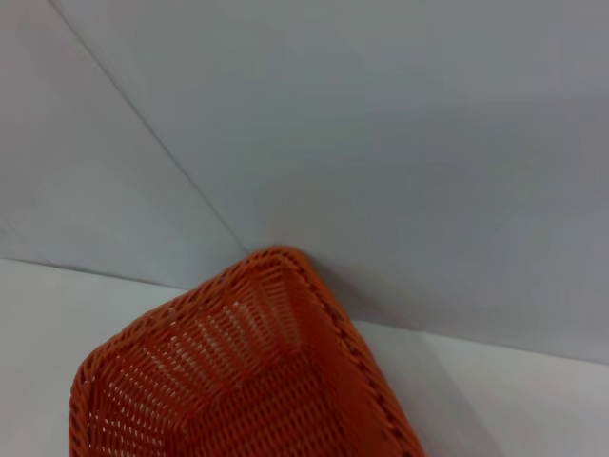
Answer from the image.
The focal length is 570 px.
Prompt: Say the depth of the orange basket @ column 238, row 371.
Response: 48.4 centimetres

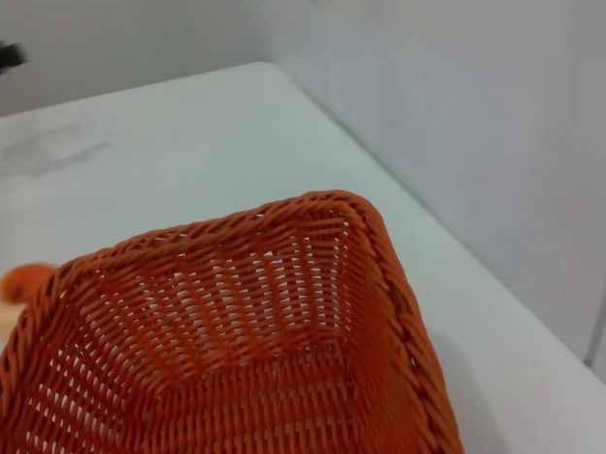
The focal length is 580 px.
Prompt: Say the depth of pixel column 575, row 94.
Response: 29.3 centimetres

